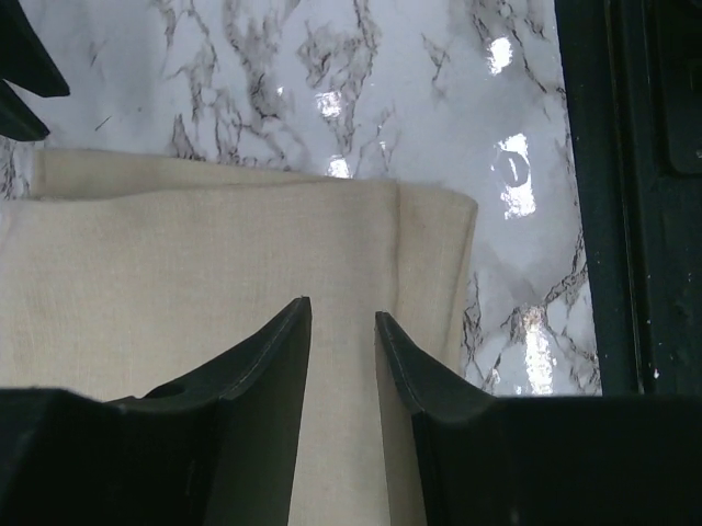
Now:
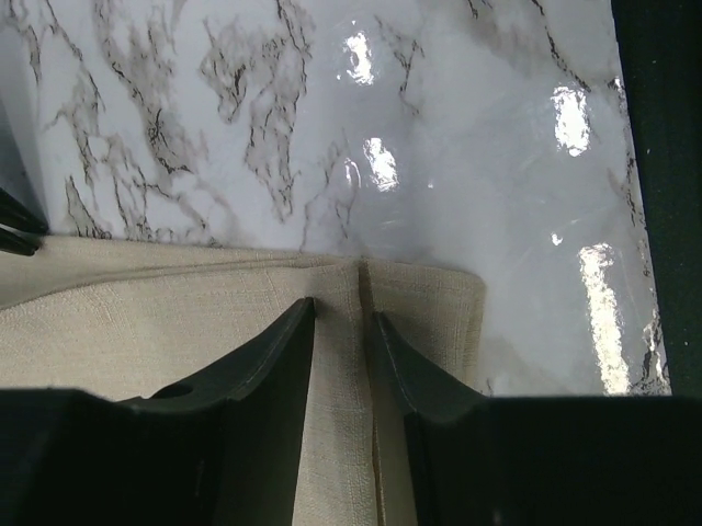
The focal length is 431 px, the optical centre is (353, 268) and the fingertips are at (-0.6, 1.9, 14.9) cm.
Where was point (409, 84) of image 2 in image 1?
[439, 77]
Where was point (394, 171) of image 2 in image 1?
[424, 130]
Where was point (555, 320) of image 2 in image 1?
[520, 231]
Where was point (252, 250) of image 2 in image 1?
[317, 175]
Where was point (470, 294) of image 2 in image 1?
[467, 210]
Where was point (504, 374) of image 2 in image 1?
[485, 268]
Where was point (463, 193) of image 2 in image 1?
[467, 146]
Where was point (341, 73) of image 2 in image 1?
[396, 65]
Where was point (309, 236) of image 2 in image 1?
[361, 168]
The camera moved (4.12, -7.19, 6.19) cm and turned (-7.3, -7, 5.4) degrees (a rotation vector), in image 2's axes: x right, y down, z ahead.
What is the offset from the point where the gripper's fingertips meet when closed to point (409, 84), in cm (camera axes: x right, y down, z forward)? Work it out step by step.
Same point in image 1: (439, 77)
Lens distortion: small
With the camera's turn undone = (439, 77) rotated by (7.3, 7, -5.4) degrees = (480, -11)
Shift in y = -11 − 84 = -95 px
Pixels from centre = -11 − 268 = -279 px
Depth = (focal length × move down − pixels from centre × move ahead) / shift = (431 × (-7.19) − (-279) × 6.19) / (-95) = (-3098.89 − (-1727.01)) / (-95) = -1371.88 / (-95) = 14.4 cm
Right of the camera = (x − centre x) × depth / focal length = (409 − 353) × 14.4 / 431 = 1.9 cm
Down from the camera = (y − centre y) × depth / focal length = (84 − 268) × 14.4 / 431 = -6.1 cm
Offset = (right, down, depth) − fingertips = (1.9, -6.1, 14.4) − (-0.6, 1.9, 14.9) = (2.5, -8.0, -0.5) cm
If I closed now, would that point be between the fingertips? no
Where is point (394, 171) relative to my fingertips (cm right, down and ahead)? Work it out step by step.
Same point in image 1: (424, 130)
Lens distortion: small
With the camera's turn undone = (424, 130) rotated by (7.3, 7, -5.4) degrees = (468, 52)
Shift in y = 52 − 171 = -119 px
Pixels from centre = 52 − 268 = -216 px
Depth = (focal length × move down − pixels from centre × move ahead) / shift = (431 × (-7.19) − (-216) × 6.19) / (-119) = (-3098.89 − (-1337.04)) / (-119) = -1761.85 / (-119) = 14.8 cm
Right of the camera = (x − centre x) × depth / focal length = (394 − 353) × 14.8 / 431 = 1.4 cm
Down from the camera = (y − centre y) × depth / focal length = (171 − 268) × 14.8 / 431 = -3.3 cm
Offset = (right, down, depth) − fingertips = (1.4, -3.3, 14.8) − (-0.6, 1.9, 14.9) = (2.0, -5.2, -0.1) cm
If I closed now, would that point be between the fingertips? no
